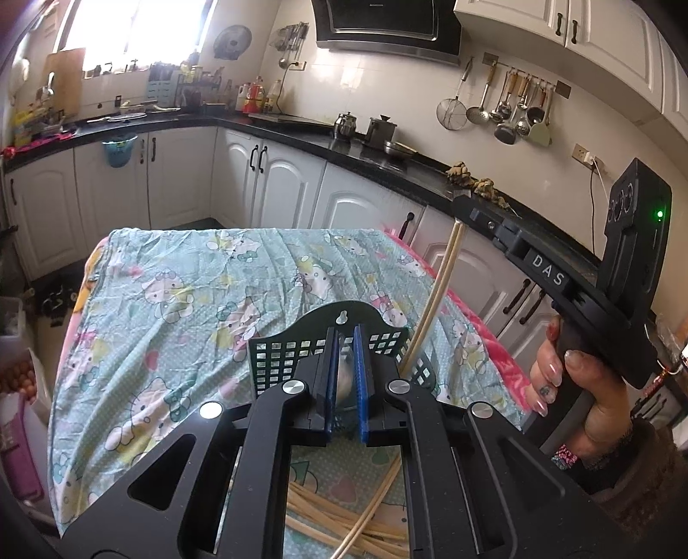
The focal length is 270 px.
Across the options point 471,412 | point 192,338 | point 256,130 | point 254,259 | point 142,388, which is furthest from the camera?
point 256,130

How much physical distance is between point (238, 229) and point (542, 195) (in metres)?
1.195

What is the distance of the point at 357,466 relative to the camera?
24.7 centimetres

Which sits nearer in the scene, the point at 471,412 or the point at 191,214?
the point at 471,412

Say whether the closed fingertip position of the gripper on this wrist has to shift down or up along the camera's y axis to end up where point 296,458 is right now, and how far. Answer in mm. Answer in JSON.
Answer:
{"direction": "down", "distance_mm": 170}

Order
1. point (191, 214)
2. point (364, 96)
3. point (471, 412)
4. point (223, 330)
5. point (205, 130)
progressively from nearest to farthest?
point (471, 412) < point (223, 330) < point (205, 130) < point (364, 96) < point (191, 214)

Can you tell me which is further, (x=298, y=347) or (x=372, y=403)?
(x=298, y=347)

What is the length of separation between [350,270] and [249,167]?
896 mm

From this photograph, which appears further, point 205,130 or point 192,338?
point 205,130

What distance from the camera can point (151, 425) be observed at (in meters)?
0.206

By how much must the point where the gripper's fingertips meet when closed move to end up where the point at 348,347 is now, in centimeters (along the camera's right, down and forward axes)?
(0.5, 4.1, 13.8)

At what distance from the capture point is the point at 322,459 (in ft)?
0.807

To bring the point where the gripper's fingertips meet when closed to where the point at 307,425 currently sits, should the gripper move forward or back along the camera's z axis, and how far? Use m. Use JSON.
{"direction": "back", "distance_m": 0.065}

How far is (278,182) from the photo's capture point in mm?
1059

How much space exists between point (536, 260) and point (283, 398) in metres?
0.126

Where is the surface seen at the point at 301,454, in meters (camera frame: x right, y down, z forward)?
(-0.047, 0.202, 0.244)

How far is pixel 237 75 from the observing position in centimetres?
141.1

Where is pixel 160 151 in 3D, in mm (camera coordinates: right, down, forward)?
(-921, -617, 990)

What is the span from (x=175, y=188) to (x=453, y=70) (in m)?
1.558

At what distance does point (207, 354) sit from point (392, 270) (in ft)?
1.414

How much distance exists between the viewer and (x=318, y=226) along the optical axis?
99.8 centimetres

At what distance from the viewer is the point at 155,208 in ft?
3.777

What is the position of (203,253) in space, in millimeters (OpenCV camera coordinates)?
(-282, -42, 479)

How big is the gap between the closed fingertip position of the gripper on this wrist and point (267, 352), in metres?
0.136

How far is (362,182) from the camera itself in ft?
2.682

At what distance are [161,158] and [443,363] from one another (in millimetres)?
1456

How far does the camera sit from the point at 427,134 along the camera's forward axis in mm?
1120
